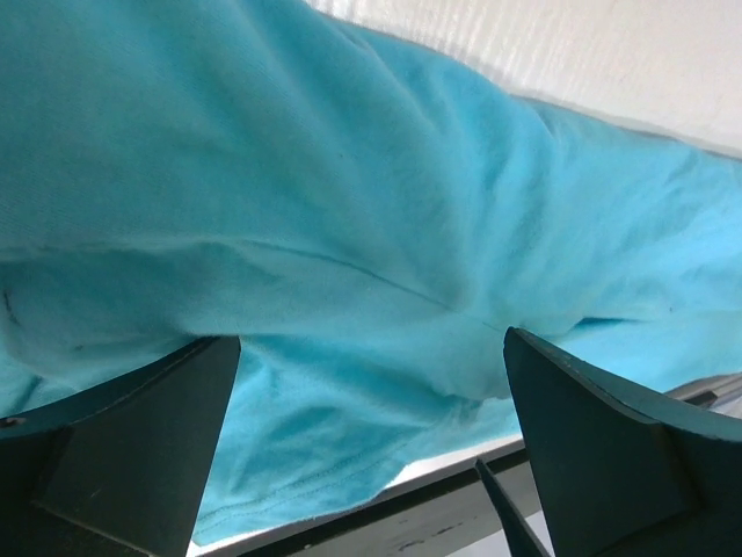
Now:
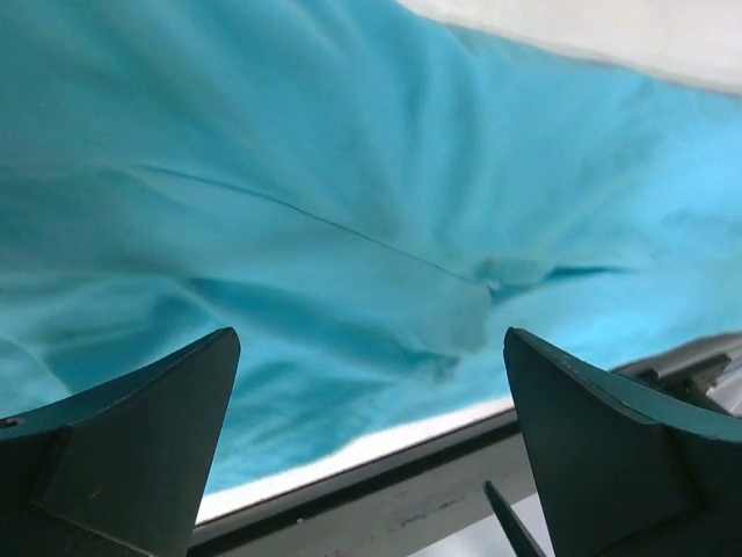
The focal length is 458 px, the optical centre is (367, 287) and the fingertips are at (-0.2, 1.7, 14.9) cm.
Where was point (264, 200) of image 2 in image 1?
[348, 268]
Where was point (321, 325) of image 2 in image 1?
[369, 375]
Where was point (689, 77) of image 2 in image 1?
[727, 147]
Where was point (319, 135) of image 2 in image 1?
[406, 208]
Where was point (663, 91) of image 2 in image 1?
[705, 162]
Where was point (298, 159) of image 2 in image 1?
[384, 230]
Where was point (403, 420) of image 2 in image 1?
[426, 458]
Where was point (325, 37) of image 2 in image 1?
[426, 118]
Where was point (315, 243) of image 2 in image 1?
[384, 305]
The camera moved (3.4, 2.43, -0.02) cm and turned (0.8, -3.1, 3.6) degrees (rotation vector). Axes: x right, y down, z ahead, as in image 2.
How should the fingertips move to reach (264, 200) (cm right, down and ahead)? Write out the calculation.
In image 1: (348, 268)
Lens distortion: small
Without the rotation = (348, 268) rotated by (-0.8, 3.1, -3.6) degrees = (372, 275)
Parallax in x = 372 - 264 = 108 px
Pixels from centre = 372 - 367 = 5 px
Depth = (focal length * move right - pixels from centre * move ahead) / parallax = (458 * 3.4 - 5 * (-0.02)) / 108 = (1557.2 - (-0.1)) / 108 = 1557.3 / 108 = 14.4 cm
Right of the camera = (x - centre x) * depth / focal length = (264 - 367) * 14.4 / 458 = -3.2 cm
Down from the camera = (y - centre y) * depth / focal length = (200 - 287) * 14.4 / 458 = -2.7 cm
From the fingertips = (right, down, depth) - fingertips = (-3.2, -2.7, 14.4) - (-0.2, 1.7, 14.9) = (-3.0, -4.4, -0.5) cm
Is that point where the fingertips would close? no
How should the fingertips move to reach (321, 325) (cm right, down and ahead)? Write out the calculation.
In image 1: (369, 375)
Lens distortion: small
Without the rotation = (369, 375) rotated by (-0.8, 3.1, -3.6) degrees = (400, 381)
Parallax in x = 400 - 321 = 79 px
Pixels from centre = 400 - 367 = 33 px
Depth = (focal length * move right - pixels from centre * move ahead) / parallax = (458 * 3.4 - 33 * (-0.02)) / 79 = (1557.2 - (-0.66)) / 79 = 1557.86 / 79 = 19.7 cm
Right of the camera = (x - centre x) * depth / focal length = (321 - 367) * 19.7 / 458 = -2.0 cm
Down from the camera = (y - centre y) * depth / focal length = (325 - 287) * 19.7 / 458 = 1.6 cm
From the fingertips = (right, down, depth) - fingertips = (-2.0, 1.6, 19.7) - (-0.2, 1.7, 14.9) = (-1.8, -0.1, 4.8) cm
Is that point where the fingertips would close? no
